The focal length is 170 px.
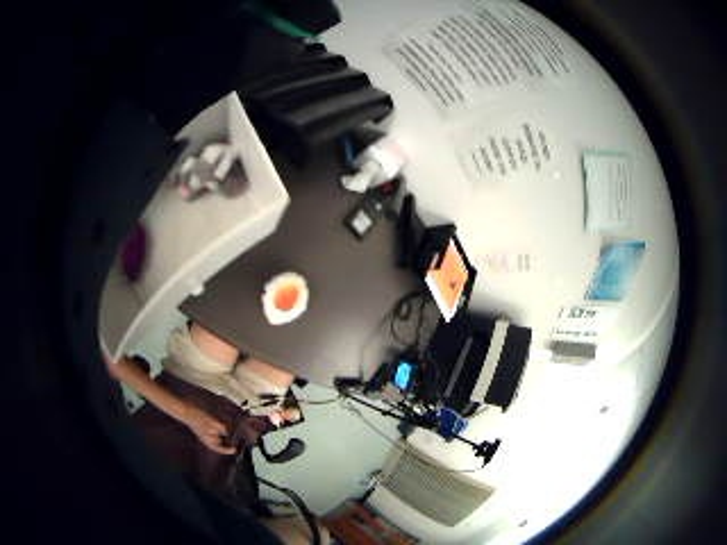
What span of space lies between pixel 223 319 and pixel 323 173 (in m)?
0.48

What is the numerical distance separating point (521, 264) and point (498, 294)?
1.039 ft

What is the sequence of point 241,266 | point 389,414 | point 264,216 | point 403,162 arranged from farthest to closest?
point 389,414 > point 403,162 > point 241,266 > point 264,216

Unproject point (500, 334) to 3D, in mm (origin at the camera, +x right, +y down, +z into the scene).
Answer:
(791, 435, 814)

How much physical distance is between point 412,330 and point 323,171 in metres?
0.69

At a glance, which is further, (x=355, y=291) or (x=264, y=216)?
(x=355, y=291)

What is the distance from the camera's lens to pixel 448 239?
61.6 centimetres

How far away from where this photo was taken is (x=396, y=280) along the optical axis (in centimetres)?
63.6

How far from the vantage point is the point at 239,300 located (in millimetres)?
336

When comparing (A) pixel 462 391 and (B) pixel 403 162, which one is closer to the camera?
(B) pixel 403 162

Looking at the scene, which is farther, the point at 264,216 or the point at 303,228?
the point at 303,228

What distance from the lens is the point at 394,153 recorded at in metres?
0.47

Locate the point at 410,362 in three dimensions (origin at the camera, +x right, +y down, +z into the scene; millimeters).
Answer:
(160, 390, 602)

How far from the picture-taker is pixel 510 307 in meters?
0.84

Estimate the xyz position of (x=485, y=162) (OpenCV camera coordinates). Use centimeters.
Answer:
(33.2, -28.8, 38.4)

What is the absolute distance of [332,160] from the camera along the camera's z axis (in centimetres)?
49.2

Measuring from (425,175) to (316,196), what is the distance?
0.38 m

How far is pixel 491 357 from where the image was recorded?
76.8 centimetres

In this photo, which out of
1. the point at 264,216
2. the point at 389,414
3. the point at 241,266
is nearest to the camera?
the point at 264,216

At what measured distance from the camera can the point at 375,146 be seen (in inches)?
17.16

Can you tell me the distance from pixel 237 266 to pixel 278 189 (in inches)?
9.75

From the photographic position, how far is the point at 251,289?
354 mm

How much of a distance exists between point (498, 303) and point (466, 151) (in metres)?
0.92
